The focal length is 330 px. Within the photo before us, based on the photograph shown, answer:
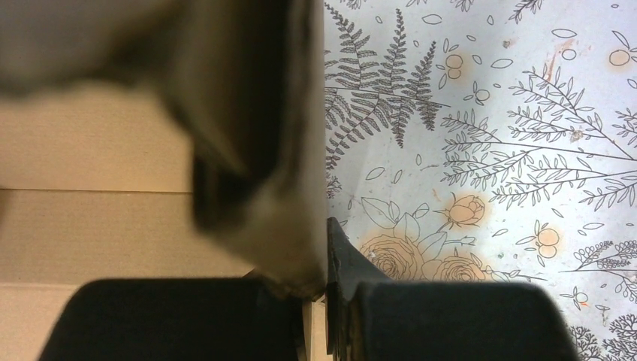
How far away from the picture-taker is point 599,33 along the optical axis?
0.16 metres

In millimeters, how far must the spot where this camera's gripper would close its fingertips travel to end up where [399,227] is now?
66

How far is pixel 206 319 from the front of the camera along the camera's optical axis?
0.103ft

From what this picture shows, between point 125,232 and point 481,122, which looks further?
point 125,232

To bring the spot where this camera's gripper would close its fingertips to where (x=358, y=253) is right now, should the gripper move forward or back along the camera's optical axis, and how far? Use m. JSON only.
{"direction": "back", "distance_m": 0.050}

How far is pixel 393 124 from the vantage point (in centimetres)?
19.1

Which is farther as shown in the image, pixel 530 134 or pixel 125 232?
pixel 125 232

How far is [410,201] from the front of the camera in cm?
19.2

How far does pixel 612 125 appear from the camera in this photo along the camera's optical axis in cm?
16.6

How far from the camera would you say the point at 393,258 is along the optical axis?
19.6cm

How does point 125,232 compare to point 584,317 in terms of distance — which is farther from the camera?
point 125,232

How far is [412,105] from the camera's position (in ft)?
0.61

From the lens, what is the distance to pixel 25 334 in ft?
0.65

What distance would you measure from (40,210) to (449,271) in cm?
26.1

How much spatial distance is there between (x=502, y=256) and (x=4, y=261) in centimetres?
30.2

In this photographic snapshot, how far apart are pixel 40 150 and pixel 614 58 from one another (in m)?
0.32

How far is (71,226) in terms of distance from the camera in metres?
0.21

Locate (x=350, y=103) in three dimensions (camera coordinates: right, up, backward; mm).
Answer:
(17, 49, -195)

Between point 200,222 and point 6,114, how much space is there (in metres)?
0.12

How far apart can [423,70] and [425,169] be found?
0.185 feet

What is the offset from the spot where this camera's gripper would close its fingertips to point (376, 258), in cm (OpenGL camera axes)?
(3.4, -2.7, -4.9)

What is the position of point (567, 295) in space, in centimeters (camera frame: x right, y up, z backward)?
(13.5, -6.1, -17.6)

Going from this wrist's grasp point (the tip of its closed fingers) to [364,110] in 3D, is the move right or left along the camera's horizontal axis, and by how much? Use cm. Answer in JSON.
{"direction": "right", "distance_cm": 2.6}

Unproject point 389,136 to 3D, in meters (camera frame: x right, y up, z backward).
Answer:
(0.040, 0.028, -0.192)
